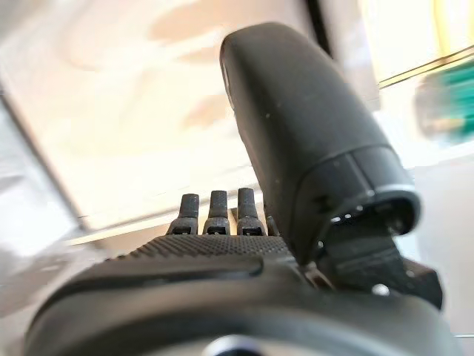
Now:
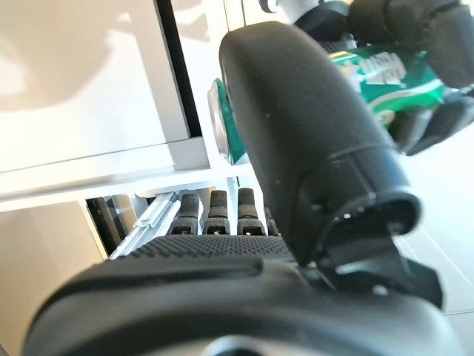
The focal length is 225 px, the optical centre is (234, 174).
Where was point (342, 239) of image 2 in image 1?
on the gripper
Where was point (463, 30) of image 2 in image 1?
out of view
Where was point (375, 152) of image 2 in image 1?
on the gripper
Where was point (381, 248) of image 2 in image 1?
on the gripper
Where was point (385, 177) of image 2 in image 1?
on the gripper
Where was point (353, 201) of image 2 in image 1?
on the gripper
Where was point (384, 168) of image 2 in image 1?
on the gripper
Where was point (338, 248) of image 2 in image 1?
on the gripper
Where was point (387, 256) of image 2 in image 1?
on the gripper
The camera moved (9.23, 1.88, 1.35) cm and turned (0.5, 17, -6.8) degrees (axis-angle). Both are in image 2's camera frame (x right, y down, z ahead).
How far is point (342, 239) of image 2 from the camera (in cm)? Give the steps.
Match in image 1: it moves with the camera, so can't triangulate
Depth ≈ 5.2 cm
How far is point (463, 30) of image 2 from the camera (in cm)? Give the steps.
Match in image 1: out of view, so can't triangulate
Depth ≈ 10.7 cm
